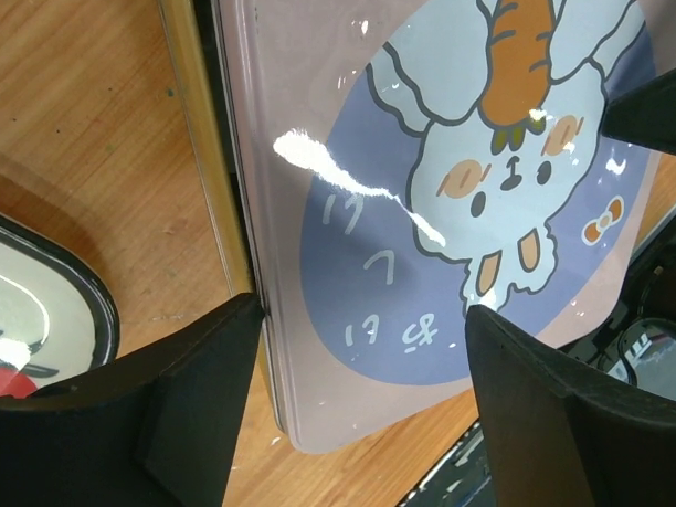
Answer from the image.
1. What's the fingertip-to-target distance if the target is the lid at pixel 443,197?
About 1.7 inches.
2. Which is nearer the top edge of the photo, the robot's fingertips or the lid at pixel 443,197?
The lid at pixel 443,197.
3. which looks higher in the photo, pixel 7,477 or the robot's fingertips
The robot's fingertips.
